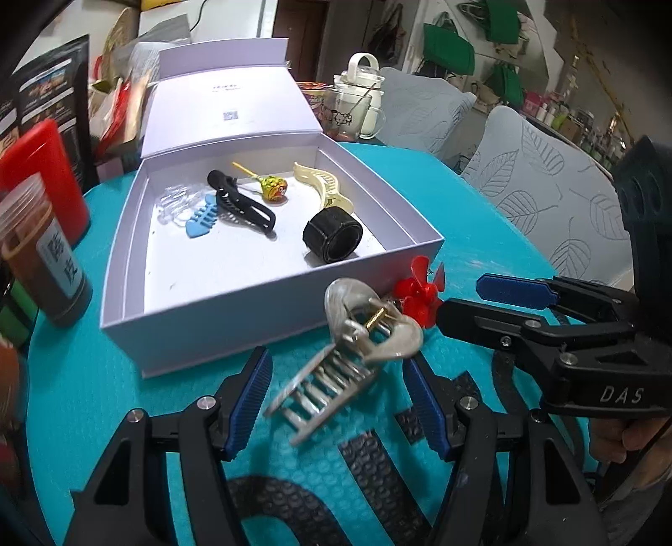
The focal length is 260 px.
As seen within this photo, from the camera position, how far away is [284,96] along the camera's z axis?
289 mm

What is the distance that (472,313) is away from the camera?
4.15 inches

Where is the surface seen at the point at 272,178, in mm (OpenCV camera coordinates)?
(-65, -110, 247)

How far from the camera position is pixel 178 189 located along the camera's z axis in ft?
0.79

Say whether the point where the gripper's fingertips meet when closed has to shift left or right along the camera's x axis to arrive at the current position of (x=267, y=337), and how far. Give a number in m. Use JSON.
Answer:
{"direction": "left", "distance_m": 0.042}

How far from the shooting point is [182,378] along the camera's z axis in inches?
5.23

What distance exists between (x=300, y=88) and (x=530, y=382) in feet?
1.77

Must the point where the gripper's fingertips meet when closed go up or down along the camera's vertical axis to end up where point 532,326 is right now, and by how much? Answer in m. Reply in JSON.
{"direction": "up", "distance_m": 0.018}

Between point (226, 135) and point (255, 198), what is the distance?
88 millimetres

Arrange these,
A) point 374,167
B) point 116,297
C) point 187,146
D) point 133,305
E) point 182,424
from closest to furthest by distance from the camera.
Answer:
point 182,424, point 116,297, point 133,305, point 187,146, point 374,167

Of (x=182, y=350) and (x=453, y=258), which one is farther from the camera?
(x=453, y=258)

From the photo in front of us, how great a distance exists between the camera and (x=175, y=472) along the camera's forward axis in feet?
0.31

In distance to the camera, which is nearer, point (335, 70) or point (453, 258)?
point (453, 258)

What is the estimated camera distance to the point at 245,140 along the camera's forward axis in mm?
249

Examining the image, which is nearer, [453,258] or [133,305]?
[133,305]

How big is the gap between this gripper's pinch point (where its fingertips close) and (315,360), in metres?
0.01

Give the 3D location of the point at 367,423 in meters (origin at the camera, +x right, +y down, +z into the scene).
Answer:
(0.020, 0.082, 0.136)

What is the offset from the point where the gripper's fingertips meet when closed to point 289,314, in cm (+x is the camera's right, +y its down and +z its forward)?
(-2.6, -1.7, 1.7)

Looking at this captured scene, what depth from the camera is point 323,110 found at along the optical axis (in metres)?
0.40

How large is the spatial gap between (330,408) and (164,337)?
9.3cm

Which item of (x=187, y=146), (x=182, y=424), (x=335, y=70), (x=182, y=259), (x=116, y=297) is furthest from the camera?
(x=335, y=70)

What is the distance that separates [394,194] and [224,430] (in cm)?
20.6

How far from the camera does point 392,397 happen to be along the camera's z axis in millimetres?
149

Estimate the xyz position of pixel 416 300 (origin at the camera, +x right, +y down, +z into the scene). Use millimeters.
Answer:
(51, 10, 156)

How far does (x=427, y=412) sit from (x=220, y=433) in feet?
0.23

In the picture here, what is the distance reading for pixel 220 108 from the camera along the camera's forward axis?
249 millimetres

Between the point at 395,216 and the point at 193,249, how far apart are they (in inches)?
7.01
